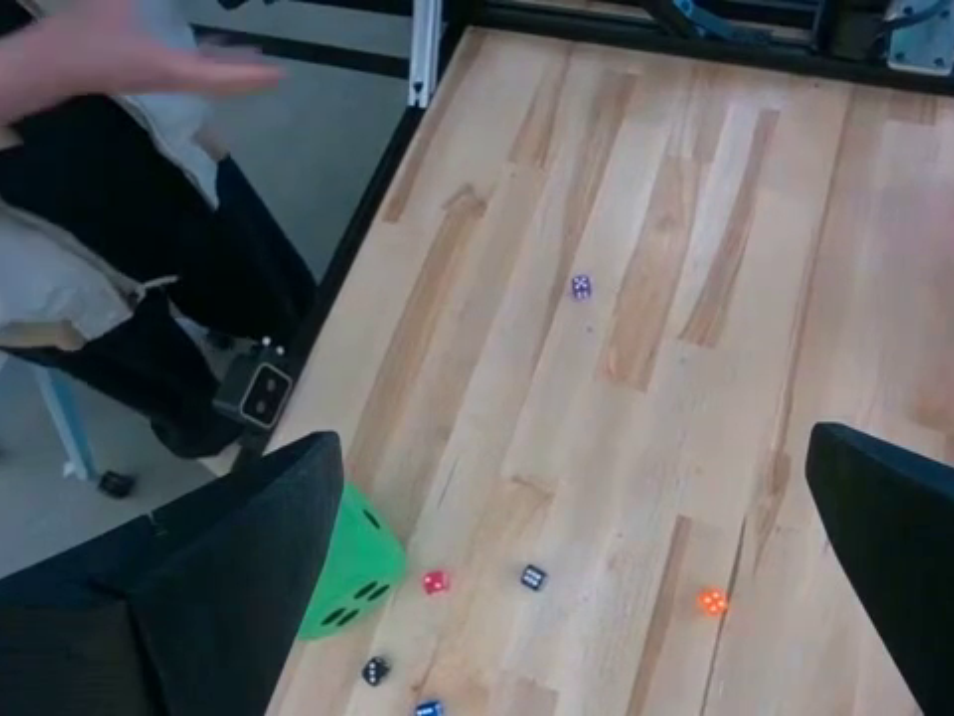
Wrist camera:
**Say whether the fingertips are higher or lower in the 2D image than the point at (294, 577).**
higher

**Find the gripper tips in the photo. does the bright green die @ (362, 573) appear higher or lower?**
lower

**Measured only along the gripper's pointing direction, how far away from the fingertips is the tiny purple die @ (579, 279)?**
42.2 cm

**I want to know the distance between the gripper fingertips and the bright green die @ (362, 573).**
35.0 cm

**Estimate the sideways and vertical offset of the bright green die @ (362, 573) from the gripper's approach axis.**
left 11.7 cm, then down 22.3 cm

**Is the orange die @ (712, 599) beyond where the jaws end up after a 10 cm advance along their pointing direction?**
yes

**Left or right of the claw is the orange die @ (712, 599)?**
right

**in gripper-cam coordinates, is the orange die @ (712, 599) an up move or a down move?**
down

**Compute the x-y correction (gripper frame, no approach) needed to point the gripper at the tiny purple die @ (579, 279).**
right 3.0 cm, then down 7.4 cm

